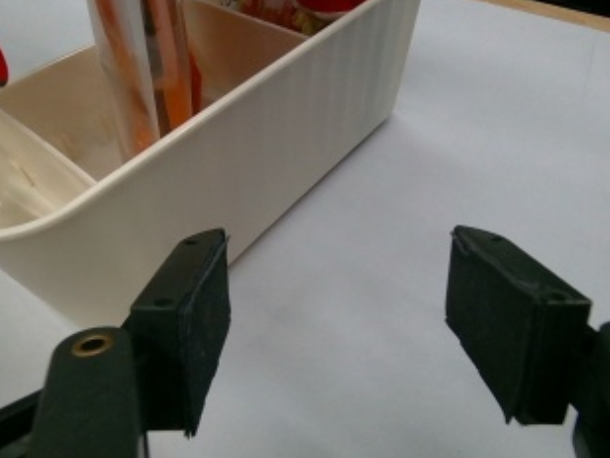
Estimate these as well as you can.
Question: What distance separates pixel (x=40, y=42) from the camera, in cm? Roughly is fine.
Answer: Approximately 34 cm.

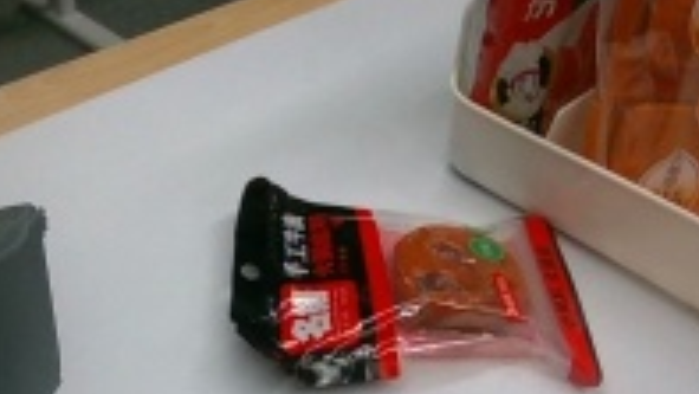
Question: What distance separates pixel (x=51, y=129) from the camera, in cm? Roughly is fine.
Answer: Approximately 43 cm.

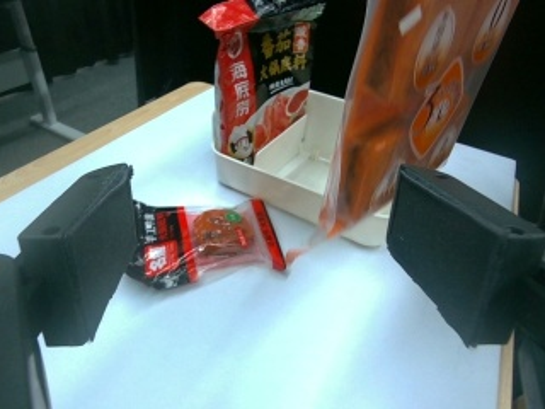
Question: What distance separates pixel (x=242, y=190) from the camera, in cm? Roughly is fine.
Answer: Approximately 44 cm.

